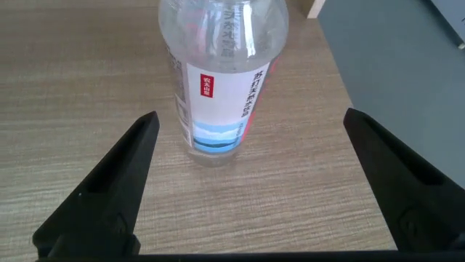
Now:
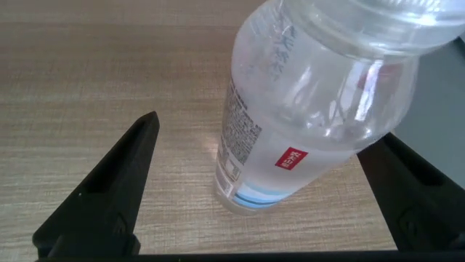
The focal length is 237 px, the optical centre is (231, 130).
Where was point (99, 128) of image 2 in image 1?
[80, 102]
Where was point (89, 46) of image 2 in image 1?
[65, 29]
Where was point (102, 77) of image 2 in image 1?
[80, 57]
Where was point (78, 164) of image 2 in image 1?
[64, 133]
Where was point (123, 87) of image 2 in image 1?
[101, 65]
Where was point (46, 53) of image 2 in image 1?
[25, 37]
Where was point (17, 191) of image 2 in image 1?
[11, 157]
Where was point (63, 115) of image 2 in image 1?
[47, 92]
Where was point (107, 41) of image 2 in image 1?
[82, 23]
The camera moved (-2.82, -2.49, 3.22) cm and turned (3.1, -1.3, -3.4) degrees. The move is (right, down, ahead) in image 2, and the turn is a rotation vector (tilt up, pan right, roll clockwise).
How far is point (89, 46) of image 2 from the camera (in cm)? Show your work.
Match in image 1: (65, 29)
Lens distortion: small
Corrected for the turn = (65, 29) rotated by (-3.1, 1.3, 3.4) degrees = (82, 36)
Shift in y = 36 - 46 = -10 px
Pixels from centre = 36 - 130 = -94 px
Depth = (focal length * move down - pixels from centre * move ahead) / shift = (237 * (-2.49) - (-94) * 3.22) / (-10) = (-590.13 - (-302.68)) / (-10) = -287.45 / (-10) = 28.7 cm
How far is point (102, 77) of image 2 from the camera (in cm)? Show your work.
Match in image 1: (80, 57)
Lens distortion: small
Corrected for the turn = (80, 57) rotated by (-3.1, 1.3, 3.4) degrees = (94, 63)
Shift in y = 63 - 77 = -14 px
Pixels from centre = 63 - 130 = -67 px
Depth = (focal length * move down - pixels from centre * move ahead) / shift = (237 * (-2.49) - (-67) * 3.22) / (-14) = (-590.13 - (-215.74)) / (-14) = -374.39 / (-14) = 26.7 cm
